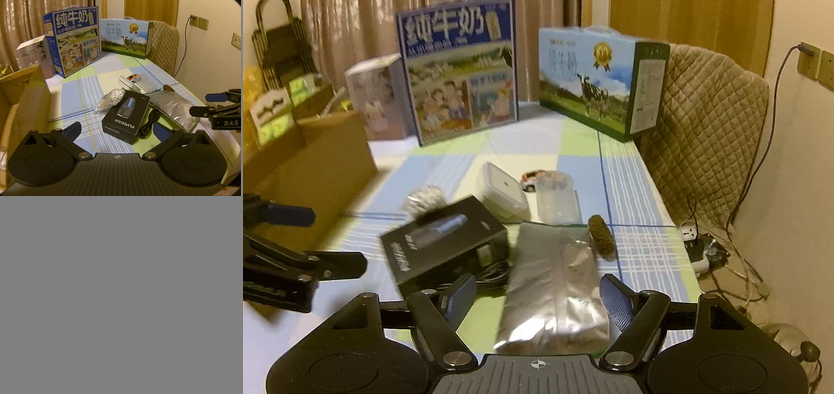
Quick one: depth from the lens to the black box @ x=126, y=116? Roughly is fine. ~251mm.
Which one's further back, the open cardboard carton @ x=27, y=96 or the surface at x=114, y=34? The surface at x=114, y=34.
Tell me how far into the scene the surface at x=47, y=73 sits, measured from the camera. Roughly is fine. ~426mm.
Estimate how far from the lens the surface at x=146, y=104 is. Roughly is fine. ~280mm.
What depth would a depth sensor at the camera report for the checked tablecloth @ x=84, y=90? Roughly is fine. ~385mm.
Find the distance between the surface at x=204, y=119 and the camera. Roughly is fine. ~280mm.
